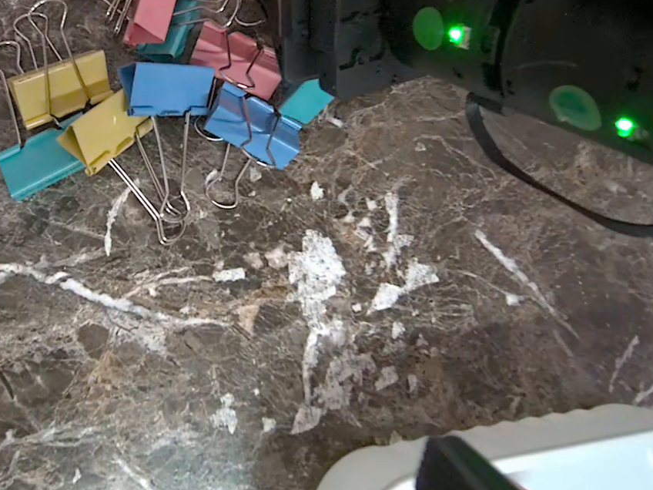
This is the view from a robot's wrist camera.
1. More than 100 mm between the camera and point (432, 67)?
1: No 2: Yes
2
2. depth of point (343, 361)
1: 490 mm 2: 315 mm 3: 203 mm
2
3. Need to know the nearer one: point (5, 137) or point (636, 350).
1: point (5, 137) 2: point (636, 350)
1
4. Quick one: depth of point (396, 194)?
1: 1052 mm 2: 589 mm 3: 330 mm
3
